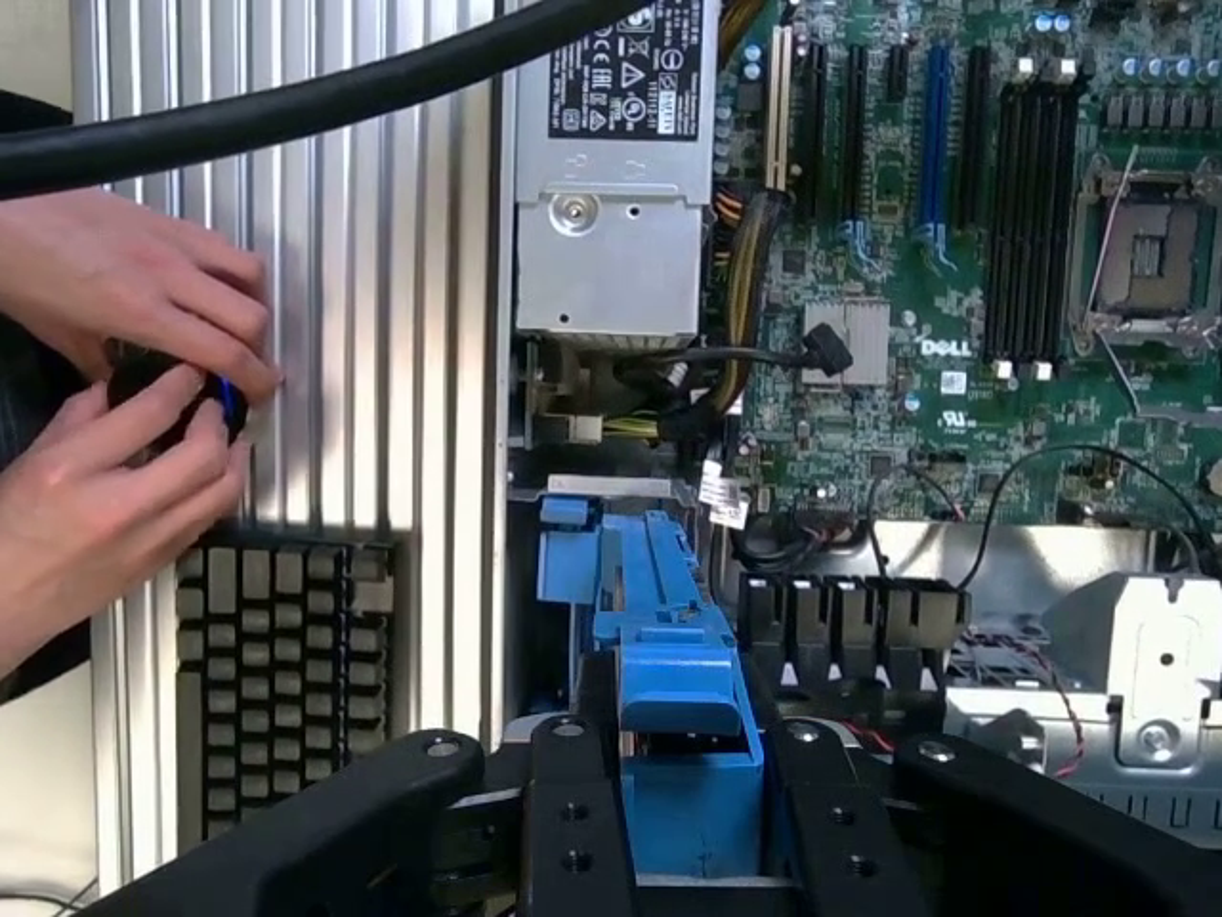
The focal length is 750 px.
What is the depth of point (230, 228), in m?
0.43
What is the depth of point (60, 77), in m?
0.47
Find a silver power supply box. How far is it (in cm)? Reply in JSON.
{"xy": [613, 109], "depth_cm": 25.0}
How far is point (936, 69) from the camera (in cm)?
37.6
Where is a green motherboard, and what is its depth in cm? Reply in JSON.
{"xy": [957, 266], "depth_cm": 39.5}
